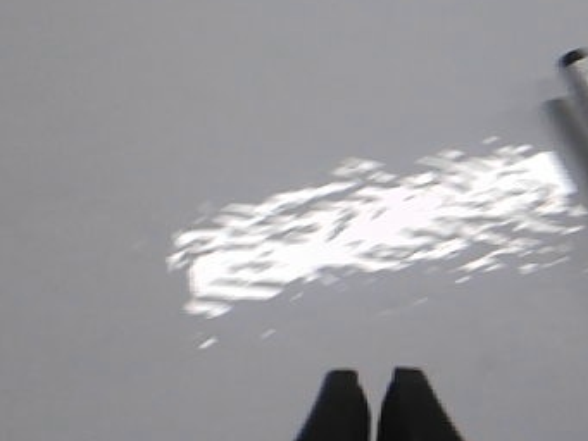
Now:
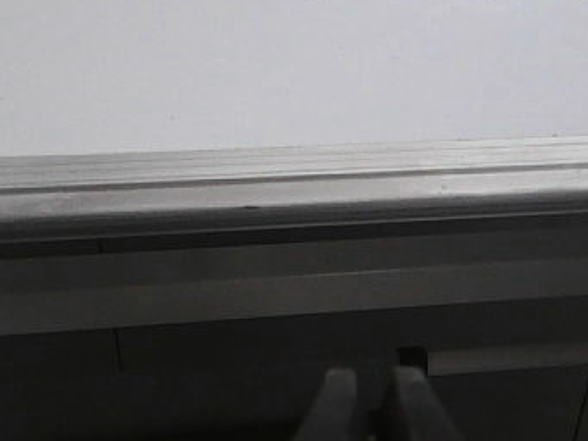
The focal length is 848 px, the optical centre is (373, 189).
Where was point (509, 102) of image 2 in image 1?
out of view
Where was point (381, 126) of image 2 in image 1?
out of view
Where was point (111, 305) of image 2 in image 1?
out of view
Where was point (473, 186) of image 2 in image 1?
out of view
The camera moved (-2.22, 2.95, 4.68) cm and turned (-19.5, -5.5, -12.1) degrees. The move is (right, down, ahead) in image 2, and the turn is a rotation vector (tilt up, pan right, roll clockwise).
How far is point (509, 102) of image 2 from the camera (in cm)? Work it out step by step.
Same point in image 1: out of view, so can't triangulate
Estimated depth ≈ 25.7 cm
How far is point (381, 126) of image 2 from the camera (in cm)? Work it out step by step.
Same point in image 1: out of view, so can't triangulate
Estimated depth ≈ 25.2 cm
